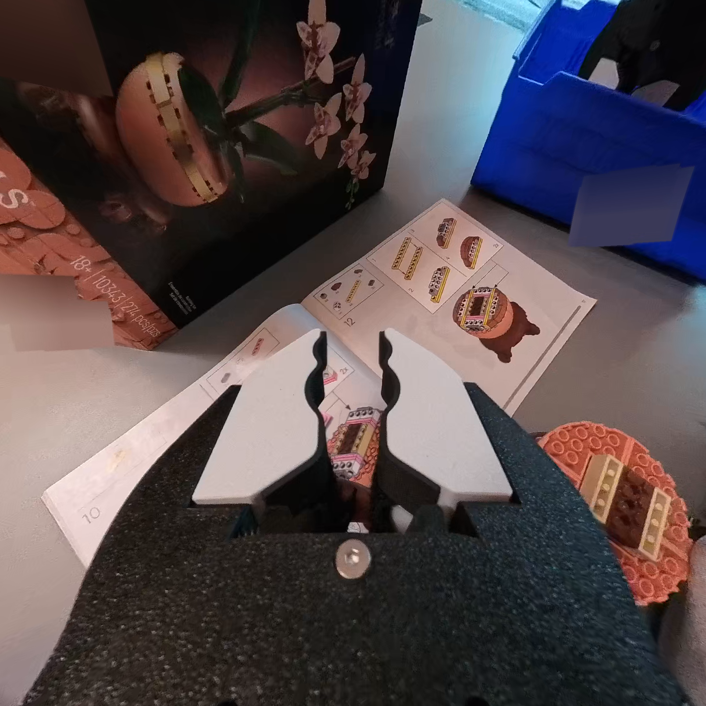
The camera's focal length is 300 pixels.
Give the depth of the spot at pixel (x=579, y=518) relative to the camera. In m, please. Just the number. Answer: 0.058
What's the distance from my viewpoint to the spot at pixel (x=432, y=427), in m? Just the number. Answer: 0.079
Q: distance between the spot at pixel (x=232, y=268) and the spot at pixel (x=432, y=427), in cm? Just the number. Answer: 19.5
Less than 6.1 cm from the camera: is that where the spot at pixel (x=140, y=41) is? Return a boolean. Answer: False
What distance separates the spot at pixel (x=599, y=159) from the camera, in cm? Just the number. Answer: 24.0
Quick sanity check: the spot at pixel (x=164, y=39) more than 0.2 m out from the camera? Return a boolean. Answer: False
